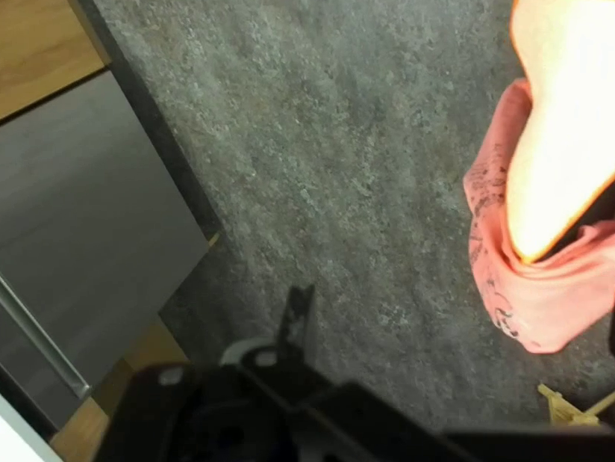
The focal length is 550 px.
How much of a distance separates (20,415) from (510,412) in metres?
1.583

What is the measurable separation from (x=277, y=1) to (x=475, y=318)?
1143mm

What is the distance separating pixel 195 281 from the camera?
2.172 meters

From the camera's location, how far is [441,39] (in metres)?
1.325

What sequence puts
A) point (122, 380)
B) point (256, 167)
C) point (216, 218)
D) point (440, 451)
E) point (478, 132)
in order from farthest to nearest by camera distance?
point (122, 380), point (216, 218), point (256, 167), point (478, 132), point (440, 451)

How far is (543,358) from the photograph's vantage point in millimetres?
1771

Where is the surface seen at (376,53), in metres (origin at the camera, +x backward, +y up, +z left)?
(-1.403, 0.457, -0.179)

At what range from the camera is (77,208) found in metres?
1.433

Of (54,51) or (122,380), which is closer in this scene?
(54,51)

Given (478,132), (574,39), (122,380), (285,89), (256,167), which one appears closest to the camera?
(574,39)

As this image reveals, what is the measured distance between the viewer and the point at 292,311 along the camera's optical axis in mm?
139

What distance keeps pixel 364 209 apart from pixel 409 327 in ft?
1.630

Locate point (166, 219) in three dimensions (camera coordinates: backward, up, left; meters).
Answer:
(-1.714, 0.035, 0.426)

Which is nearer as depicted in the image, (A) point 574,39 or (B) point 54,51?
(A) point 574,39

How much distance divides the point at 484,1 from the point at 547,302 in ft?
3.330

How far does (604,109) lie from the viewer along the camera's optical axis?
36.6cm

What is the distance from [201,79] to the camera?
1634 millimetres

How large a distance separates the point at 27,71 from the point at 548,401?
5.987 feet

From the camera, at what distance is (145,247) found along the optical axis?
161.5 cm

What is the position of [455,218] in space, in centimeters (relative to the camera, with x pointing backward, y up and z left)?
(-159.1, 3.7, -44.0)

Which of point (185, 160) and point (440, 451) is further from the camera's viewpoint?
point (185, 160)

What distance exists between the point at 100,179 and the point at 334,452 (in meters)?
1.534

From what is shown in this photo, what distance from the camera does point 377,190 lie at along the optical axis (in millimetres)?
1634
